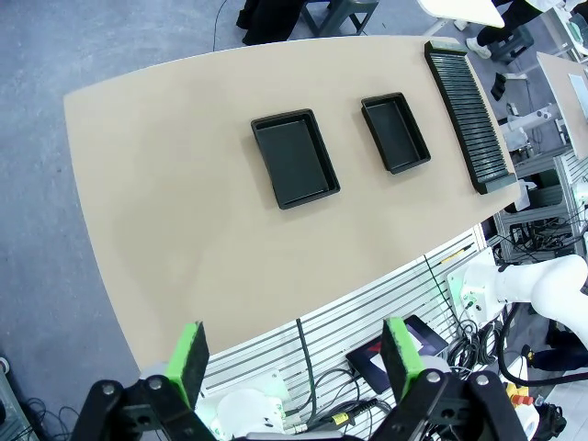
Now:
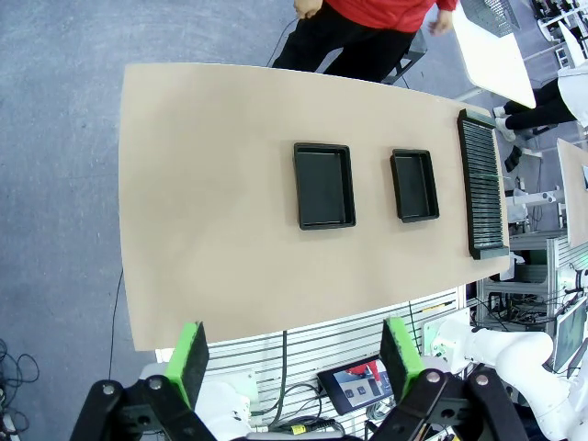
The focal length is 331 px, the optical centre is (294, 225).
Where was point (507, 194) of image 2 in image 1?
[501, 122]
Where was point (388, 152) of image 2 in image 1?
[357, 105]
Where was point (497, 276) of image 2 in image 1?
[512, 206]
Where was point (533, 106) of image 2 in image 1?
[501, 24]
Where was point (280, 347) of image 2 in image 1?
[298, 338]
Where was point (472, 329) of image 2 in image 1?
[498, 269]
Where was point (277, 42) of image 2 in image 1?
[227, 33]
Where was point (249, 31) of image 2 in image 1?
[197, 30]
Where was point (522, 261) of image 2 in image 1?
[534, 186]
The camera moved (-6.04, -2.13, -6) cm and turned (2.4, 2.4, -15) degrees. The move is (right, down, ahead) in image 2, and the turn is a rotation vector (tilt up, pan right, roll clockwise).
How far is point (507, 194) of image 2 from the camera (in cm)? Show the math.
Match in image 1: (501, 122)
Lens distortion: too large to triangulate
Estimated depth: about 246.2 cm
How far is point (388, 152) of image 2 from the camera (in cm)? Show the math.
Match in image 1: (357, 105)
Lens distortion: too large to triangulate
Estimated depth: about 83.2 cm
